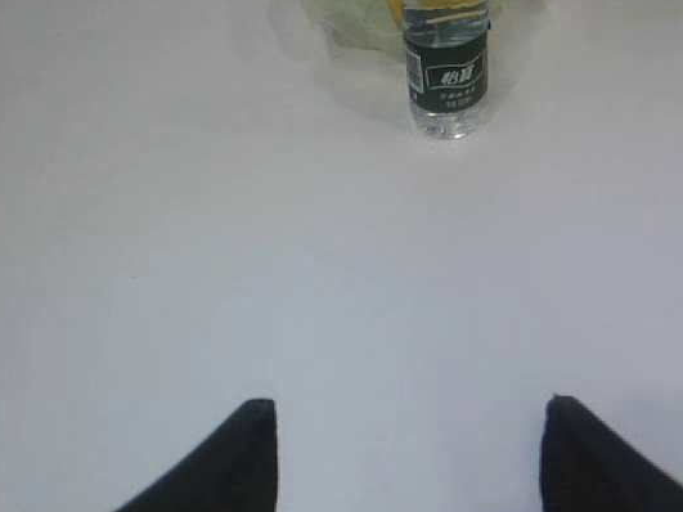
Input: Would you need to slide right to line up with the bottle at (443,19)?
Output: yes
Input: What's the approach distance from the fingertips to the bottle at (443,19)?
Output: 0.34 m
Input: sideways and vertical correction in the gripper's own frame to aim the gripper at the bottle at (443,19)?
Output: 0.02 m right, then 0.08 m up
